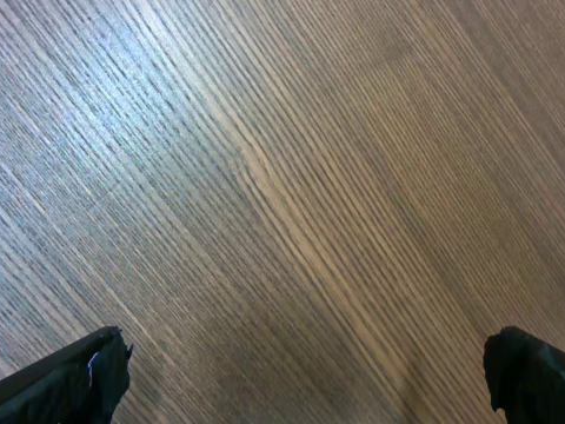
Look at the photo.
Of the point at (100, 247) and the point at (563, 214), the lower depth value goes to the point at (100, 247).
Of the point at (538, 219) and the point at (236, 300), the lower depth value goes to the point at (236, 300).
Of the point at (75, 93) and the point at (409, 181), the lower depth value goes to the point at (75, 93).
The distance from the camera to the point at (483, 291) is one hundred sixty-six millimetres.
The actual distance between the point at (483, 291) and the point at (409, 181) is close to sixty-one millimetres.
